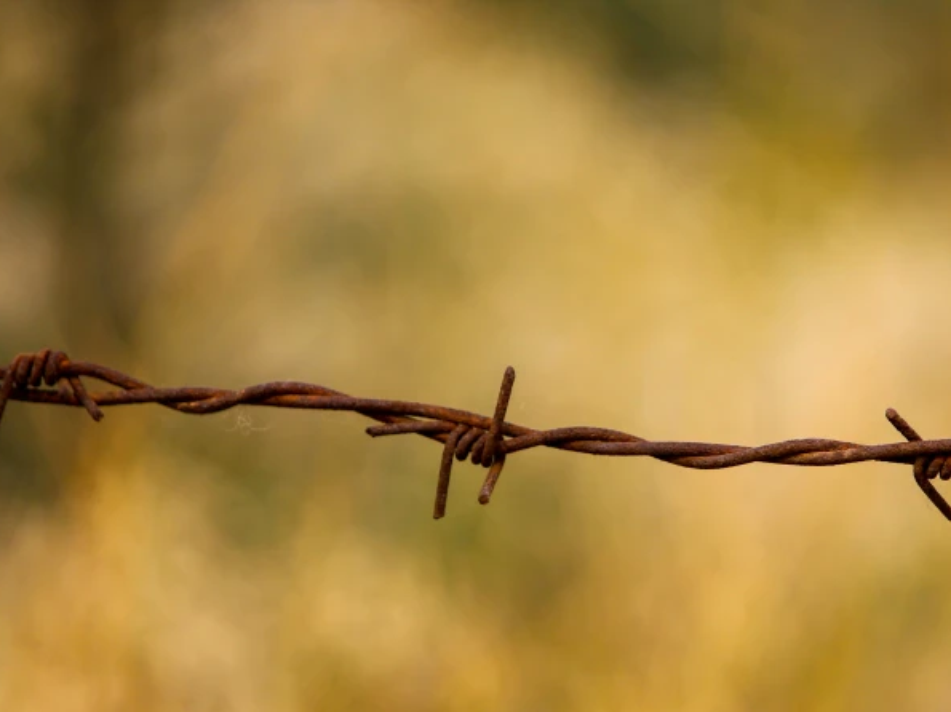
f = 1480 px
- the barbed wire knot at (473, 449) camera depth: 29.1 cm
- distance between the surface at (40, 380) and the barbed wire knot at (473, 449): 9.1 cm
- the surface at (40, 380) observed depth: 30.2 cm
